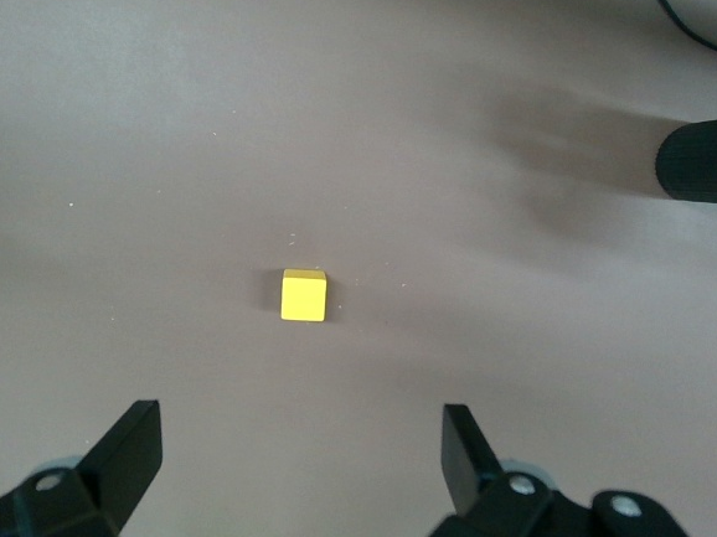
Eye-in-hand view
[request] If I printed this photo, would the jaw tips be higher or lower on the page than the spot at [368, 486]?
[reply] higher
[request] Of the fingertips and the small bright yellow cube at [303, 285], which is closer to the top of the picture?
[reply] the small bright yellow cube at [303, 285]
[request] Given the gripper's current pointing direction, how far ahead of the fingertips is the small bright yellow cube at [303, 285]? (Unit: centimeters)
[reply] 38.2 cm
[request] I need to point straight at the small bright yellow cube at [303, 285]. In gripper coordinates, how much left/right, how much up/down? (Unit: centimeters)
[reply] 2.5 cm to the left, 3.5 cm down
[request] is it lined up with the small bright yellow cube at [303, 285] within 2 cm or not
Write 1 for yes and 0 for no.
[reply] 0
